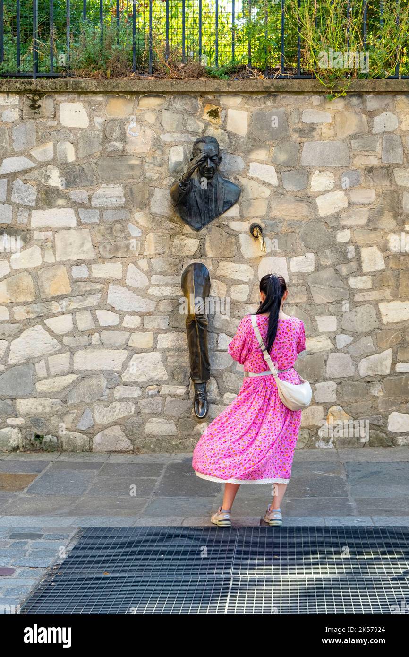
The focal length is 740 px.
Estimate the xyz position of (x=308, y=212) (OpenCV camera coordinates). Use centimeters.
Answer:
(86, -97, 616)

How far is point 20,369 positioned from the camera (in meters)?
6.29

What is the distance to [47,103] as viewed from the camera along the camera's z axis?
6.13 metres

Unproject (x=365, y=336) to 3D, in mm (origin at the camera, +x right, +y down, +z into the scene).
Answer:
(1361, 70, 6234)

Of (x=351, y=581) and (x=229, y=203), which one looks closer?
(x=351, y=581)

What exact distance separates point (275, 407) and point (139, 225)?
233cm

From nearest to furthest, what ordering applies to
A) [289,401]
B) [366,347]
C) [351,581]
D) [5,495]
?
[351,581] → [289,401] → [5,495] → [366,347]

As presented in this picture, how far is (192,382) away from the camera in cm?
622

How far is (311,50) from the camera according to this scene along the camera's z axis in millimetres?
6094

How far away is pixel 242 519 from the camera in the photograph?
4.76 m

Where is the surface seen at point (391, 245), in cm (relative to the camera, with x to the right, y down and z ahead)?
(156, -70, 617)

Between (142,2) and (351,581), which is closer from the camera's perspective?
(351,581)

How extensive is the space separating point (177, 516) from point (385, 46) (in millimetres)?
4294

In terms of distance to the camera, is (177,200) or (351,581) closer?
(351,581)

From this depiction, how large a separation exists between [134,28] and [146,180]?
1.36 m

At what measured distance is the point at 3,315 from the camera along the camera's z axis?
6258 mm

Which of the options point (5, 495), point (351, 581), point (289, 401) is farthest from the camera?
point (5, 495)

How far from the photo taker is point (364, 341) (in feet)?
20.5

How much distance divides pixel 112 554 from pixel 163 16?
15.9 ft

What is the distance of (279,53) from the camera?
21.4ft

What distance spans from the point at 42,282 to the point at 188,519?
8.25ft

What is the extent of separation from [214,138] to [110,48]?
1.26 m

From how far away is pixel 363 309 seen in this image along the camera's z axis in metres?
6.22
